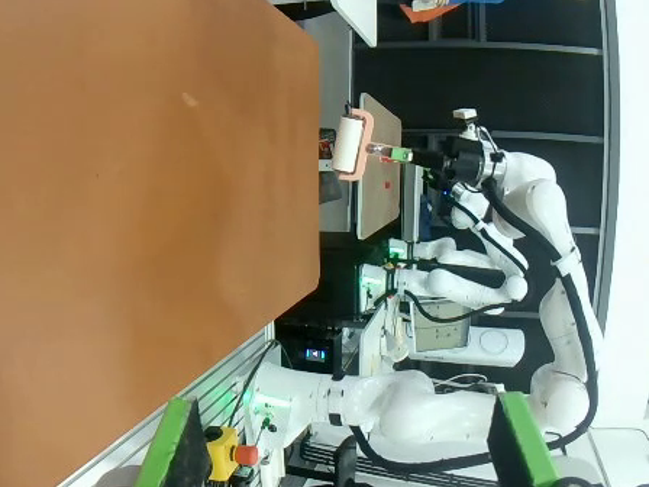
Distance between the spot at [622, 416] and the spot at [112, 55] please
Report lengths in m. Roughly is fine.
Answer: 3.8
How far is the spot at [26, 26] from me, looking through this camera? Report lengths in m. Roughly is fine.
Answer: 0.4
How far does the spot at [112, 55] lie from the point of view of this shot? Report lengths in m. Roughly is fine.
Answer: 0.5
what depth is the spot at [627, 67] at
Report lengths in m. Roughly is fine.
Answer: 2.8
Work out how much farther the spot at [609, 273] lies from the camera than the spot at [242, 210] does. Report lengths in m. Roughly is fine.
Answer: 2.3
